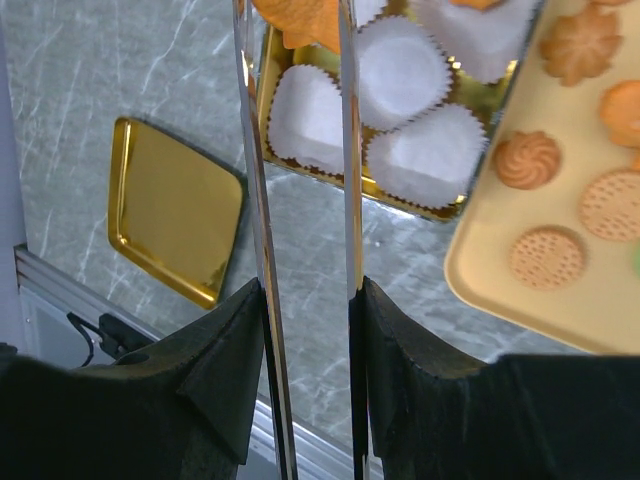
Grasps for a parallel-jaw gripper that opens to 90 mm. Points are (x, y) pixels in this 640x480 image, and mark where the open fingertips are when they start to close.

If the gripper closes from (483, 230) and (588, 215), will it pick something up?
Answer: No

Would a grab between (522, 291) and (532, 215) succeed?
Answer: Yes

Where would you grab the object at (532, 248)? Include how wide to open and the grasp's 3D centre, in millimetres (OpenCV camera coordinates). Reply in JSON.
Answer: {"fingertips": [[494, 261], [600, 250]], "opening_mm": 71, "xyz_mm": [162, 14, 293]}

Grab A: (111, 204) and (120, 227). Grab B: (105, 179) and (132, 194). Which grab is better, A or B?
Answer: B

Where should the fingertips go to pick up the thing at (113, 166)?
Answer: [[104, 192], [132, 197]]

